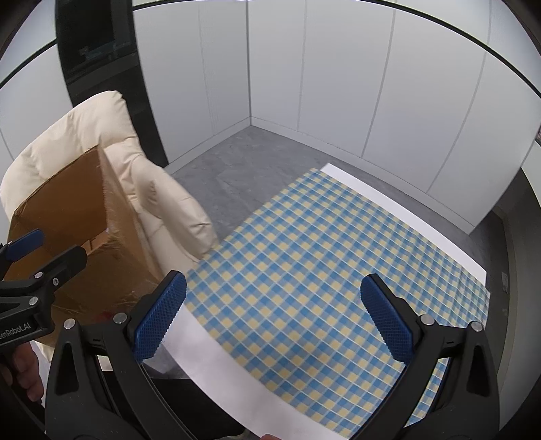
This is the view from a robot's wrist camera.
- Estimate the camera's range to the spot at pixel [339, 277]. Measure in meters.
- 0.334 m
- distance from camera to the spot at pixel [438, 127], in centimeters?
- 71.2 cm
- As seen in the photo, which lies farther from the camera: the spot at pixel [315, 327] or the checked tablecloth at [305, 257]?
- The checked tablecloth at [305, 257]
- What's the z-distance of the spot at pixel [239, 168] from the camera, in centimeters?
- 122.1 cm
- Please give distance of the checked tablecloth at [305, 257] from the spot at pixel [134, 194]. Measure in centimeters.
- 46.6 cm
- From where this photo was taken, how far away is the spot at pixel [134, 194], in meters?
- 0.481 m
